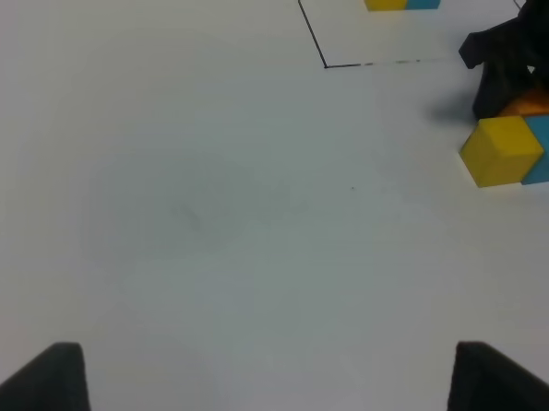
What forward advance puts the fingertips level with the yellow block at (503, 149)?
13 inches.
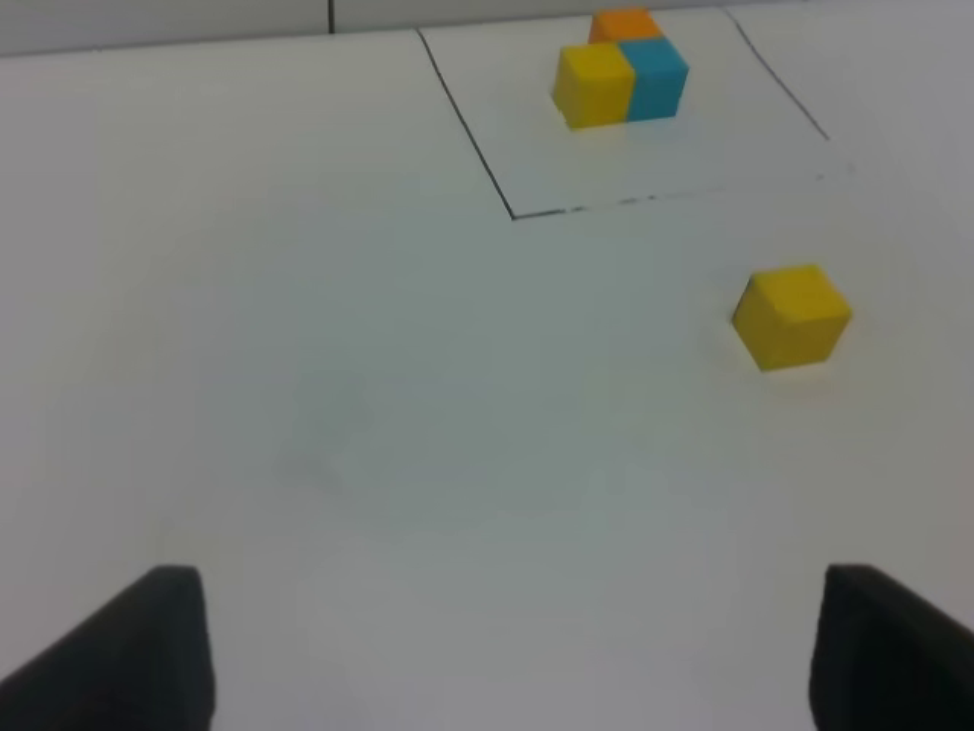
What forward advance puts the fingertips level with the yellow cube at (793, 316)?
13 inches.
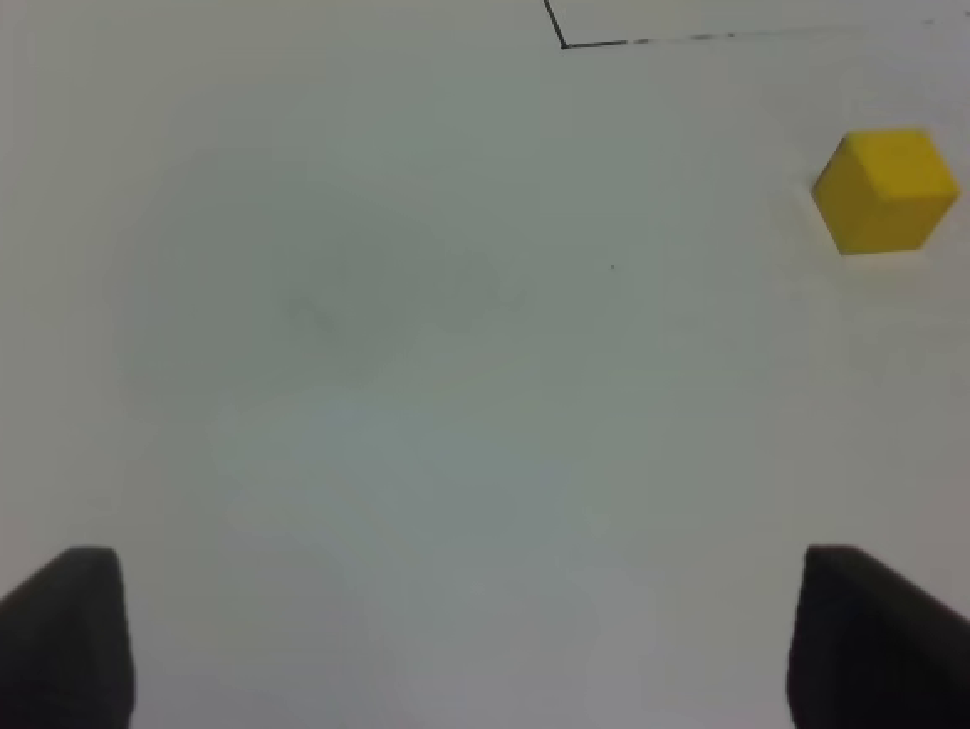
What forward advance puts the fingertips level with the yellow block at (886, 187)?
13 inches.
